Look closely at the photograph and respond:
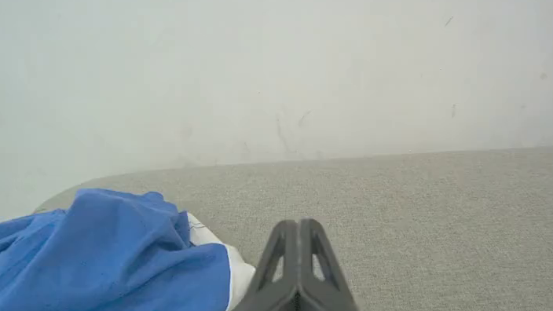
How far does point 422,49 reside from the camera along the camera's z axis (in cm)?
52.2

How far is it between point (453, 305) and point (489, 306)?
0.02 m

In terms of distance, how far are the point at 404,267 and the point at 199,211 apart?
0.20 m

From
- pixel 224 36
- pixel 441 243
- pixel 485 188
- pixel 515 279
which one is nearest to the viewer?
pixel 515 279

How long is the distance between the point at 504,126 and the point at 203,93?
458 millimetres

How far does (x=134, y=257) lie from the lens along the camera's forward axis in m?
0.23

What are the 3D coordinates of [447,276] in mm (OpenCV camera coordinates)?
(120, 86, 264)

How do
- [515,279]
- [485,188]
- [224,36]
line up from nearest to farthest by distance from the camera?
[515,279] < [485,188] < [224,36]

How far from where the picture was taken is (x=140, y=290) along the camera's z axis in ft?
0.77

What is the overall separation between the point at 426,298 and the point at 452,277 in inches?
1.10

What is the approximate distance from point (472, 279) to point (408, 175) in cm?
14.6

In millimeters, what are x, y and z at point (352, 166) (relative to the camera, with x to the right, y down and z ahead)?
(81, 13, 419)

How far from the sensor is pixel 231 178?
43.1 centimetres

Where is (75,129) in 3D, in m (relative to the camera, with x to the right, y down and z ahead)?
(-0.299, -0.038, 0.609)

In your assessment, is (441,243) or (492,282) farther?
(441,243)

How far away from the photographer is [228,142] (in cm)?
61.1

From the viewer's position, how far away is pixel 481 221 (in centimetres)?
31.0

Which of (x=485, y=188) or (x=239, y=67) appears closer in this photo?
(x=485, y=188)

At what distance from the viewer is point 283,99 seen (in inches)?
22.42

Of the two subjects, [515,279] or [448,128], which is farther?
[448,128]

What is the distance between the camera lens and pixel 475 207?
327mm

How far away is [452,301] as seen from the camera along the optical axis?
245mm

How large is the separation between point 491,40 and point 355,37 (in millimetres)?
186
